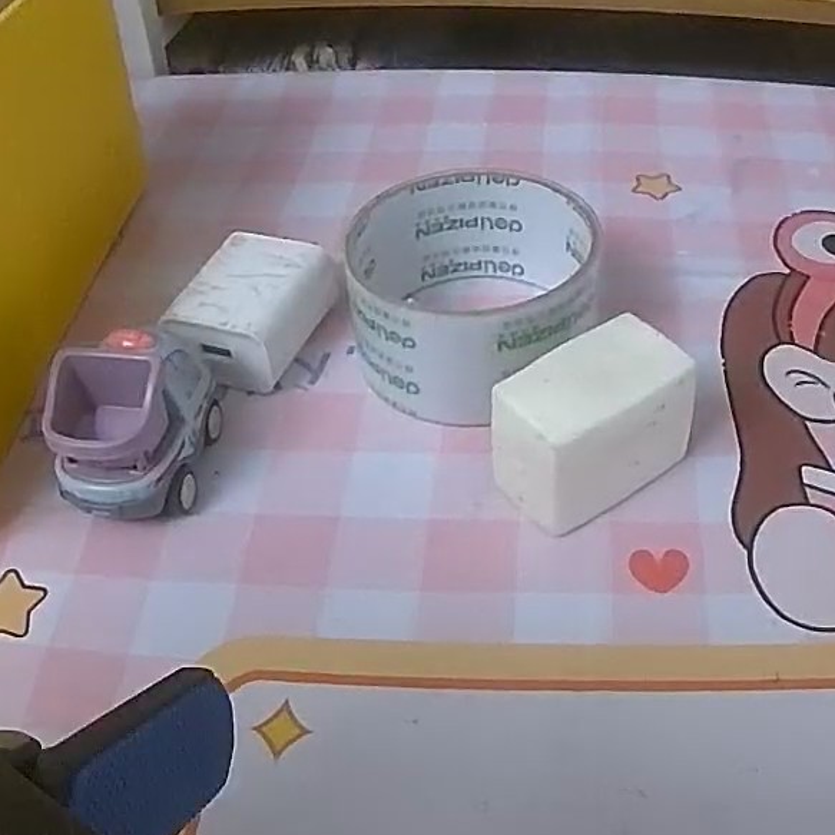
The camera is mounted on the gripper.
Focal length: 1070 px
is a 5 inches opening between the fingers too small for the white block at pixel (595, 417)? No.
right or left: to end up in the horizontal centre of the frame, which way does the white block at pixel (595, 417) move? Left.
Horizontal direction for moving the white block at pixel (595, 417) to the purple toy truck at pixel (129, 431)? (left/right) Left.
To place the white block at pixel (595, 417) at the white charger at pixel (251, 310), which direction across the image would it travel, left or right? Left.
